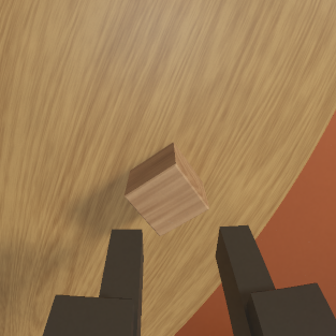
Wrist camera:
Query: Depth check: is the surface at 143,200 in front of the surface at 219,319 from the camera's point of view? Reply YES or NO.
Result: YES
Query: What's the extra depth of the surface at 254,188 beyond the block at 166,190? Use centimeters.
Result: ~3.7 cm
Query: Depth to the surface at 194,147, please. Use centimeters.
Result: ~16.3 cm
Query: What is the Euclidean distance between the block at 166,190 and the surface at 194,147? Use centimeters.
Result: ~3.7 cm
